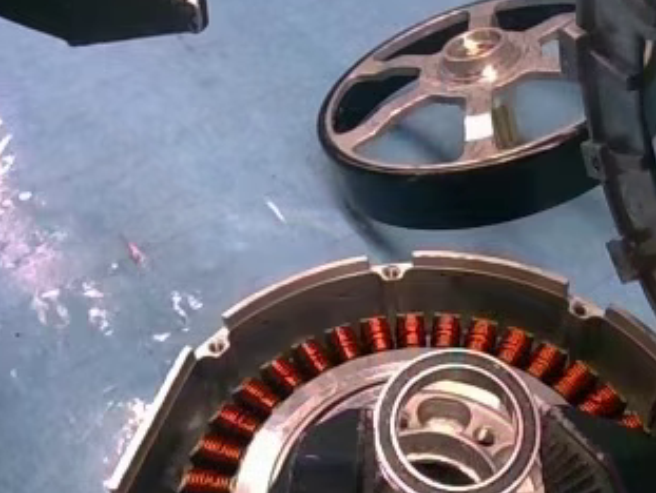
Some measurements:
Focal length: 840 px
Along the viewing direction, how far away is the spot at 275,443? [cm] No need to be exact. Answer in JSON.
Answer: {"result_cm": 14}
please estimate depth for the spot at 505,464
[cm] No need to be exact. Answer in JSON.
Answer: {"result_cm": 12}
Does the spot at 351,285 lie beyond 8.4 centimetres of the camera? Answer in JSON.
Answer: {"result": true}
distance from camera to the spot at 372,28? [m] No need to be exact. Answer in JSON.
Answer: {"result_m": 0.28}
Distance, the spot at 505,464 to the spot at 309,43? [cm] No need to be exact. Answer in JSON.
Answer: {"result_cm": 19}
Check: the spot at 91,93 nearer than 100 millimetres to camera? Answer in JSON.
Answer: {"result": false}
